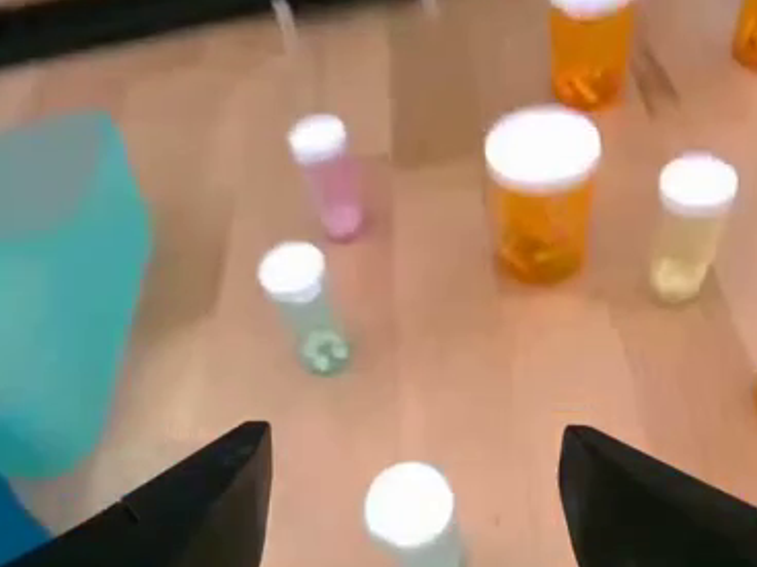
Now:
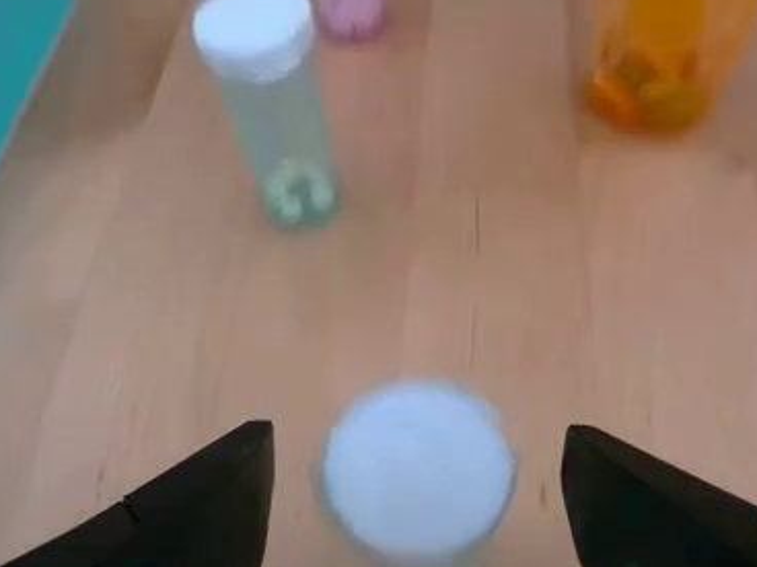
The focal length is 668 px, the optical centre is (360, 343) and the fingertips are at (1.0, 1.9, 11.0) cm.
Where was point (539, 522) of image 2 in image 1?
[498, 538]
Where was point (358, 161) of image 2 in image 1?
[360, 324]
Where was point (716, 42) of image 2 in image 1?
[571, 227]
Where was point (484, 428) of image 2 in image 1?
[452, 486]
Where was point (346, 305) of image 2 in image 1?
[363, 420]
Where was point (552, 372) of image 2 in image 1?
[495, 446]
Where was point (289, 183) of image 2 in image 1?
[318, 347]
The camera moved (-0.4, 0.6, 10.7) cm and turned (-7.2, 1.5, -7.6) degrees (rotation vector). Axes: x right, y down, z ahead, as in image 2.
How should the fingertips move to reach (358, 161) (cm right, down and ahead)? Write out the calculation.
Match in image 1: (360, 324)
Lens distortion: small
Corrected for the turn = (360, 324) rotated by (7.2, -1.5, 7.6) degrees = (351, 238)
Parallax in y = 238 - 161 = 77 px
Pixels from centre = 238 - 343 = -105 px
Depth = (focal length * move down - pixels from centre * move ahead) / parallax = (668 * 0.6 - (-105) * 10.7) / 77 = (400.8 - (-1123.5)) / 77 = 1524.3 / 77 = 19.8 cm
Right of the camera = (x - centre x) * depth / focal length = (358 - 360) * 19.8 / 668 = -0.1 cm
Down from the camera = (y - centre y) * depth / focal length = (161 - 343) * 19.8 / 668 = -5.4 cm
From the fingertips = (right, down, depth) - fingertips = (-0.1, -5.4, 19.8) - (1.0, 1.9, 11.0) = (-1.1, -7.3, 8.8) cm
If I closed now, would that point be between the fingertips? no
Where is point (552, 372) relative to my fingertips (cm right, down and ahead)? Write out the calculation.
Match in image 1: (495, 446)
Lens distortion: small
Corrected for the turn = (495, 446) rotated by (7.2, -1.5, 7.6) degrees = (466, 377)
Parallax in x = 466 - 552 = -86 px
Pixels from centre = 466 - 360 = 106 px
Depth = (focal length * move right - pixels from centre * move ahead) / parallax = (668 * (-0.4) - 106 * 10.7) / (-86) = (-267.2 - 1134.2) / (-86) = -1401.4 / (-86) = 16.3 cm
Right of the camera = (x - centre x) * depth / focal length = (552 - 360) * 16.3 / 668 = 4.7 cm
Down from the camera = (y - centre y) * depth / focal length = (372 - 343) * 16.3 / 668 = 0.7 cm
From the fingertips = (right, down, depth) - fingertips = (4.7, 0.7, 16.3) - (1.0, 1.9, 11.0) = (3.7, -1.2, 5.3) cm
If I closed now, would that point be between the fingertips? no
